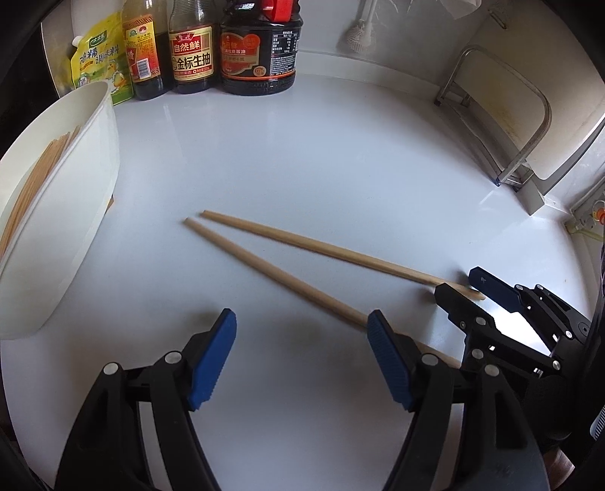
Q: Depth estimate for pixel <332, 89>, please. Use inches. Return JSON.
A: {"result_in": 10.7}
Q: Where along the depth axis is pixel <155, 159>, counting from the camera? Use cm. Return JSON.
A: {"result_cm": 17.5}
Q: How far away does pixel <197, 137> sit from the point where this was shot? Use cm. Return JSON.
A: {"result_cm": 19.2}
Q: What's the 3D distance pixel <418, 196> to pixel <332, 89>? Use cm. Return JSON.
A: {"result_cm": 20.8}
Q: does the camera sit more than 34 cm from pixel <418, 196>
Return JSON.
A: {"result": false}
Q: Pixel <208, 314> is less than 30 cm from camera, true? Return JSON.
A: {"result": true}
